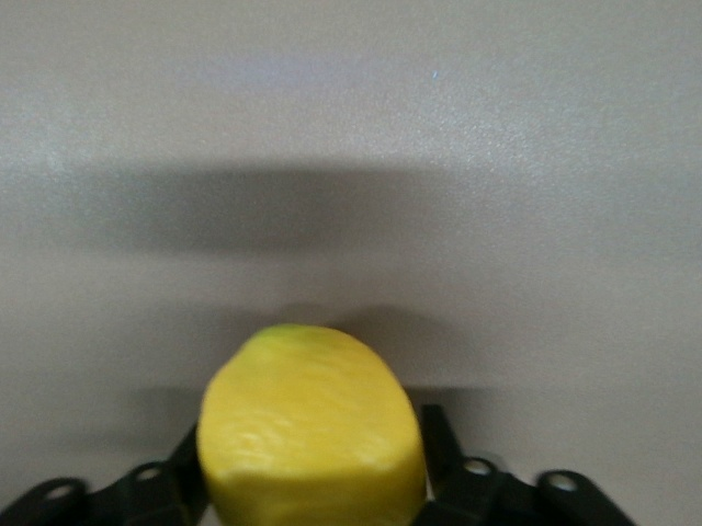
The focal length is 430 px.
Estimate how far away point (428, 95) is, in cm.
13.2
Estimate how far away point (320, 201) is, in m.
0.14
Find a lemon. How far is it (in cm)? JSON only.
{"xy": [310, 438], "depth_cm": 10.6}
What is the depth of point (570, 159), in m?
0.13
